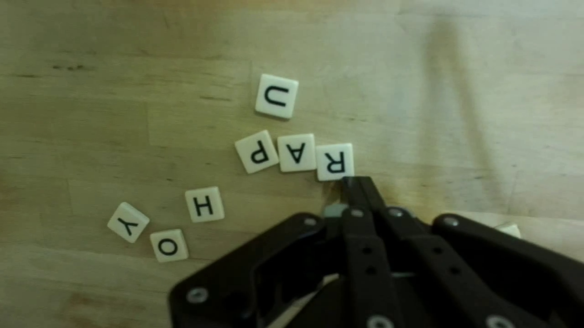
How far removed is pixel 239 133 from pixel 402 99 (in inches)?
3.29

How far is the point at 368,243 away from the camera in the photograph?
0.101 metres

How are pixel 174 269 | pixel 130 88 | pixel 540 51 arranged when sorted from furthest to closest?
pixel 174 269, pixel 130 88, pixel 540 51

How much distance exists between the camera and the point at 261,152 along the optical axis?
173 mm

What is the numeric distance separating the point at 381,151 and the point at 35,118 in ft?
0.620

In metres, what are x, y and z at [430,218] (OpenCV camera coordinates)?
(0.072, 0.028, 0.177)

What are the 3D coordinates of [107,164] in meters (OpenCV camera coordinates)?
(-0.105, -0.001, 0.188)

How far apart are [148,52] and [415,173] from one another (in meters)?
0.149

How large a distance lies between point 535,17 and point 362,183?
4.11 inches

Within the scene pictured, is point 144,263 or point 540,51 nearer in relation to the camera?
point 540,51

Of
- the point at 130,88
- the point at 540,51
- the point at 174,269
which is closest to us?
the point at 540,51

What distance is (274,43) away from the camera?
0.161 meters

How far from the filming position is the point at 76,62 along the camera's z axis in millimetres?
175

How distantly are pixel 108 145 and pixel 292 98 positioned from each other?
0.107 meters

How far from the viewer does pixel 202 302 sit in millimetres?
83

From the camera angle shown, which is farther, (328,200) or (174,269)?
(174,269)

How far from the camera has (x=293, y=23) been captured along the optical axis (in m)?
0.158

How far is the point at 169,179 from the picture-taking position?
0.187 meters

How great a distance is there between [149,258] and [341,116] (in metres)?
0.142

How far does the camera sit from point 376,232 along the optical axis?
114 millimetres

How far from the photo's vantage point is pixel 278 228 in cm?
11.6

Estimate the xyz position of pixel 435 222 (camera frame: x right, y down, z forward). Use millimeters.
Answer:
(51, 21, 122)
